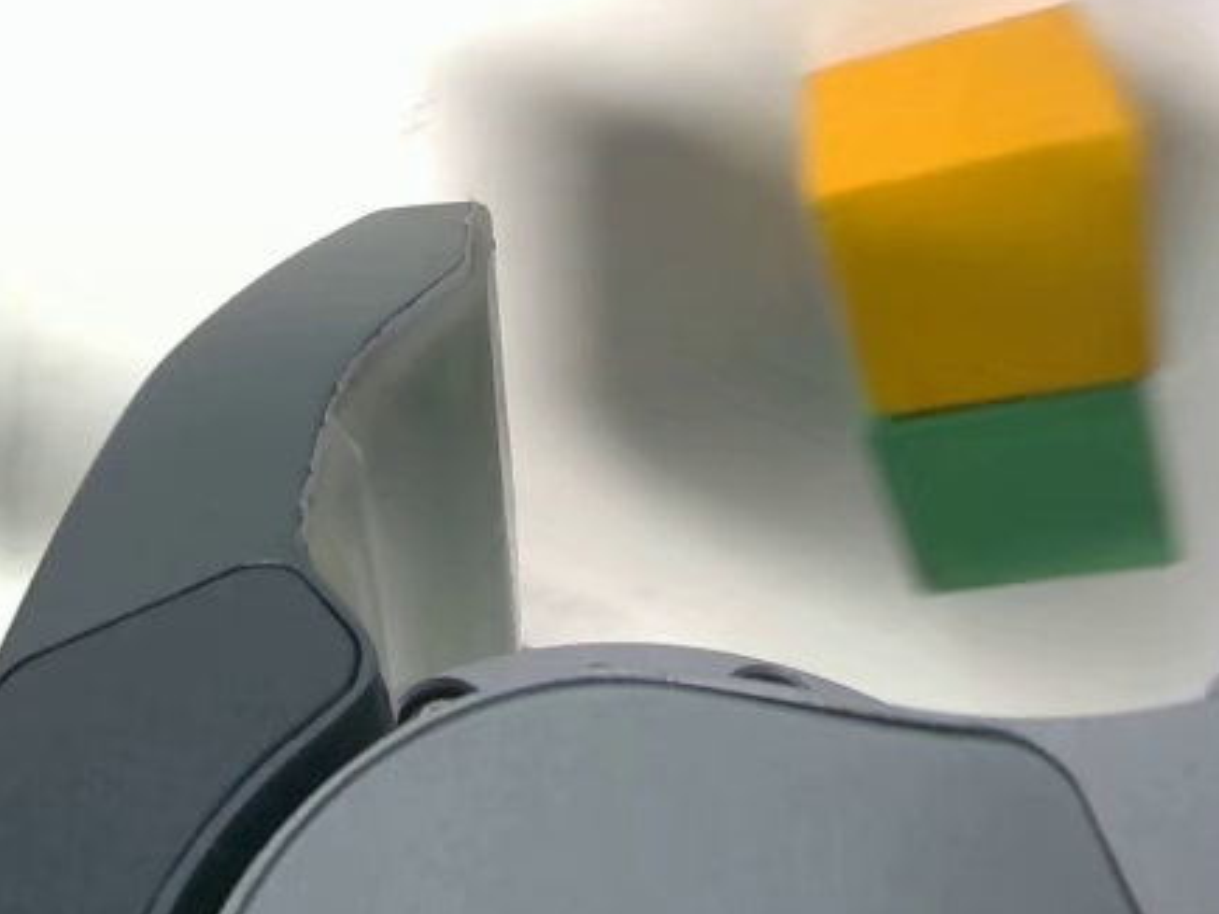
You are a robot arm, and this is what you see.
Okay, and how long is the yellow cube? Approx. 5.4 cm.
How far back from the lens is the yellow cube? Approx. 13.9 cm.
